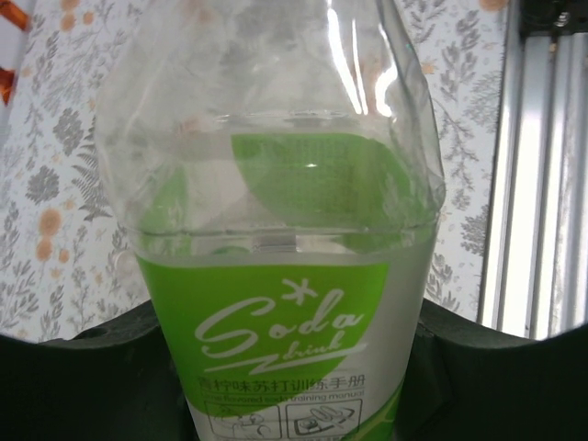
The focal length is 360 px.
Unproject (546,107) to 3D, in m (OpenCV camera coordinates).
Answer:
(0.267, -0.118, 0.372)

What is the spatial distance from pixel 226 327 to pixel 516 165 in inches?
15.89

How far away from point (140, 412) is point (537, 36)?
19.37 inches

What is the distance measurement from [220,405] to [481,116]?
41.3cm

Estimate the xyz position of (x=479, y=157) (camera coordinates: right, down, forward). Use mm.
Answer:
(202, -68, 383)

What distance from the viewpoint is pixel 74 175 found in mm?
523

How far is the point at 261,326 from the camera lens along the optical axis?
0.206 feet

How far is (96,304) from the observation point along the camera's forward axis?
484 mm

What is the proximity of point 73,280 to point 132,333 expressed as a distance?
50.9 cm

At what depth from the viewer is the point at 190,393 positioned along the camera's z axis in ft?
0.253

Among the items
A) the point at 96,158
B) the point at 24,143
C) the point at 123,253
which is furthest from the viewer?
the point at 24,143

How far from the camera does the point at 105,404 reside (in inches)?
2.23

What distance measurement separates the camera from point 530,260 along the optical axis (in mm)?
359

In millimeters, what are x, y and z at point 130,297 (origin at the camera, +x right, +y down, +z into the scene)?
(-212, 100, 472)

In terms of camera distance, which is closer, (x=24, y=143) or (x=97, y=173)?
(x=97, y=173)

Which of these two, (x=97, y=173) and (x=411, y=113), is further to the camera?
(x=97, y=173)

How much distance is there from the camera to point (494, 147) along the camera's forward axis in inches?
14.98

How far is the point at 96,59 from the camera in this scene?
541 millimetres

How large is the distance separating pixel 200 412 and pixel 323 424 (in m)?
0.027

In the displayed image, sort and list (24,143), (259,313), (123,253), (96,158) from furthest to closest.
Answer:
(24,143) → (96,158) → (123,253) → (259,313)

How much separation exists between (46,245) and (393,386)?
0.582 m

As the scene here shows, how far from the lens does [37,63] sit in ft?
1.880
